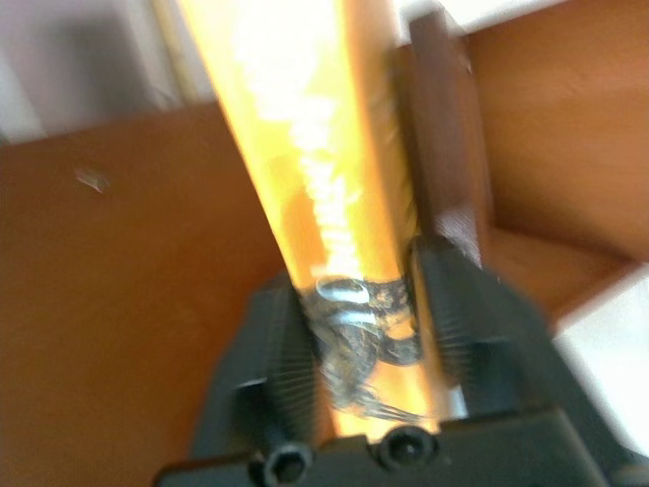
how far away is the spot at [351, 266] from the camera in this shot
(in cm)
7.6 centimeters.
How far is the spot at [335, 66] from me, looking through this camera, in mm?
62 millimeters.
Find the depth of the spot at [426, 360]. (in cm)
8.9 centimeters.
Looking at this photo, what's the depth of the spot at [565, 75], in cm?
25.5 centimeters.
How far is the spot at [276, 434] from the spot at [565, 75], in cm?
28.6 centimeters.
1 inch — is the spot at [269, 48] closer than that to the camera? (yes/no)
No.
